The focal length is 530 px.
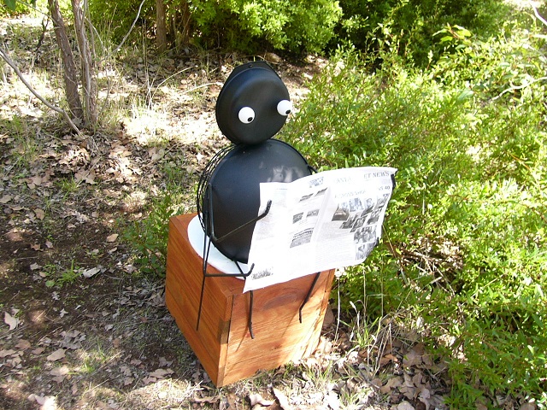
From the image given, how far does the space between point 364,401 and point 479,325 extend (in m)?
0.66

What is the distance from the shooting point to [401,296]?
8.64 feet

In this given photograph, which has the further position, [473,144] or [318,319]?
[473,144]

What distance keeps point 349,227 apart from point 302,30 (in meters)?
3.32

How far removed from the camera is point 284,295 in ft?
7.44

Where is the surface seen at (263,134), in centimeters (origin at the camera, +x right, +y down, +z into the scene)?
(-4, -28, 205)

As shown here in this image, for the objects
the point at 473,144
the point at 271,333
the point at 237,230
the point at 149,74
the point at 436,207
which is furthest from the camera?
the point at 149,74

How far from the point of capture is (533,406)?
8.08ft

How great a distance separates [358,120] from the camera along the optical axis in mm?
3229

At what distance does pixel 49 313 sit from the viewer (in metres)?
2.76

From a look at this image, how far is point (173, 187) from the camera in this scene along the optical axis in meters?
3.66

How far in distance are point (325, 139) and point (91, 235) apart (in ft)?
5.13

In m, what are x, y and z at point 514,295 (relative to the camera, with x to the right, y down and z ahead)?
(1.17, 0.44, 2.54)

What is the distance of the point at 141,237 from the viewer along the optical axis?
10.1ft

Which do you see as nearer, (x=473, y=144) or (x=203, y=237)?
(x=203, y=237)

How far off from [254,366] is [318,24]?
3576mm

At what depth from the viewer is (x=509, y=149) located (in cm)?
353

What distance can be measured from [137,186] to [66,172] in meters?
0.51

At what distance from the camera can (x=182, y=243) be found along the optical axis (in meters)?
2.36

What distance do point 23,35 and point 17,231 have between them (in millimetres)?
2745

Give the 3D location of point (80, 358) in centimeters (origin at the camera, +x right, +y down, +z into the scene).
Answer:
(-93, 74, 253)

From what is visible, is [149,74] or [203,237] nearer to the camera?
[203,237]

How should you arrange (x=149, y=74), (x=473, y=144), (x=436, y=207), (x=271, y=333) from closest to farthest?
(x=271, y=333), (x=436, y=207), (x=473, y=144), (x=149, y=74)
